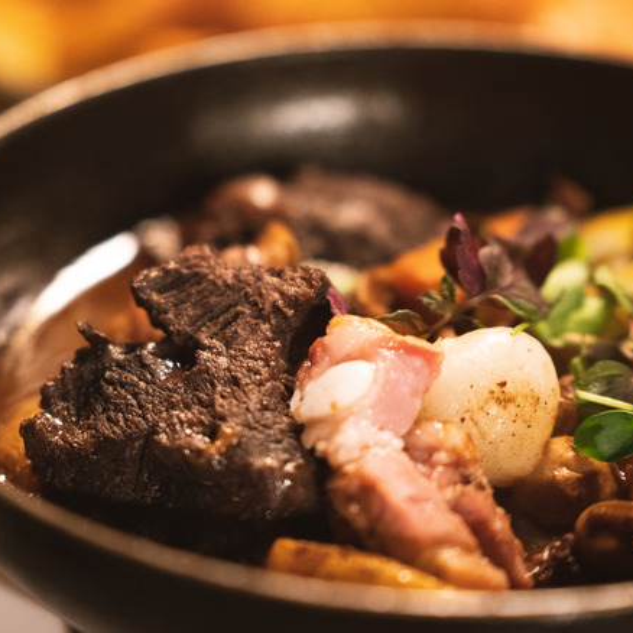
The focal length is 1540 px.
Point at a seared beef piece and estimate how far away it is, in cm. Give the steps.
Location: (190, 396)
Opposite edges: (54, 494), (328, 286)
Size in the image = √((328 - 54)² + (494 - 286)²) = 344 px
True size ≈ 6.5 cm
Depth = focal length · true size / size in the image = 1540 · 6.5 / 344 = 29.1 cm
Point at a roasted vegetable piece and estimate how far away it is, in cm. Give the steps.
Location: (347, 565)
Opposite edges: (269, 552), (453, 587)
Size in the image = √((453 - 269)² + (587 - 552)²) = 187 px
True size ≈ 3.2 cm
Depth = focal length · true size / size in the image = 1540 · 3.2 / 187 = 26.4 cm
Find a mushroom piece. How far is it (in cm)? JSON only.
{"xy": [626, 541], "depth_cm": 27.7}
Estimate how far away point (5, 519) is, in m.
0.26
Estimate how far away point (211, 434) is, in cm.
28.2
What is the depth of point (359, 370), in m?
0.28
